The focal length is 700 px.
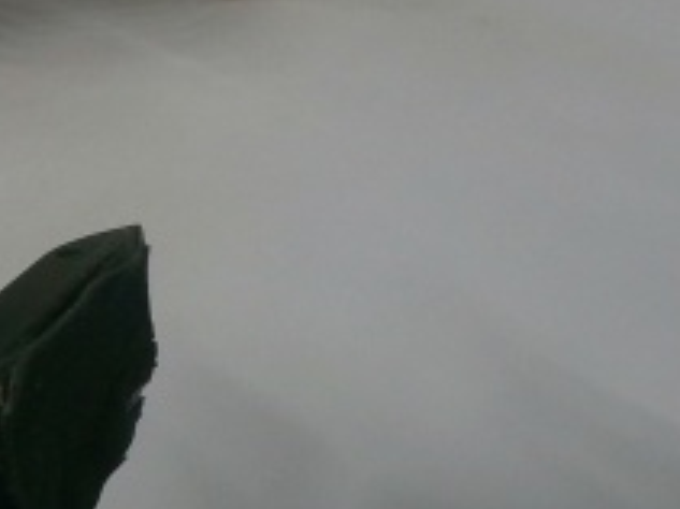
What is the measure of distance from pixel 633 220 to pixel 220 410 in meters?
0.133

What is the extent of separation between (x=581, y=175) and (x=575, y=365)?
7.7cm

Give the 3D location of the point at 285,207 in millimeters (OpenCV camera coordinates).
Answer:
(-17, -15, 217)

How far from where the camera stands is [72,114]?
10.02 inches

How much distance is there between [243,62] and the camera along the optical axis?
0.913ft

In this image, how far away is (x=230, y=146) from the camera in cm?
23.9

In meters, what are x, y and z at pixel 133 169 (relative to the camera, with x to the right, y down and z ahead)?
(-0.067, -0.028, 0.231)

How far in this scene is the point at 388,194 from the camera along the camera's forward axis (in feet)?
0.723

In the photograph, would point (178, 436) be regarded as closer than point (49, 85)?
Yes

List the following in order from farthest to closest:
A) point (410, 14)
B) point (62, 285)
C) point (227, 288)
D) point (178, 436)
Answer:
point (410, 14) → point (227, 288) → point (178, 436) → point (62, 285)

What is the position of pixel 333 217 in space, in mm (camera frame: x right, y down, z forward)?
(-2, -11, 214)

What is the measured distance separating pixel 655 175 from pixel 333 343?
0.124 meters

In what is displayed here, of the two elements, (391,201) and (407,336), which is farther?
(391,201)

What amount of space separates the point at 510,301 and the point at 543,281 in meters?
0.012

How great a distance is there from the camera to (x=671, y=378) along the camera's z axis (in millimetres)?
170

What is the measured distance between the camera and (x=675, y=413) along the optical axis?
16.3 centimetres

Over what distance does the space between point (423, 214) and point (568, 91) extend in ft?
0.298

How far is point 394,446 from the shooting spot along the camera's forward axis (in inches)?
6.29

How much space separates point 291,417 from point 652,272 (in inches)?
4.27

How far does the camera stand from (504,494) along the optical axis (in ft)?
0.496

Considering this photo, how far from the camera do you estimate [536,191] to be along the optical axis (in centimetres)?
22.0

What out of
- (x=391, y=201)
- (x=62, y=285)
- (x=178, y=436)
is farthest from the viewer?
(x=391, y=201)
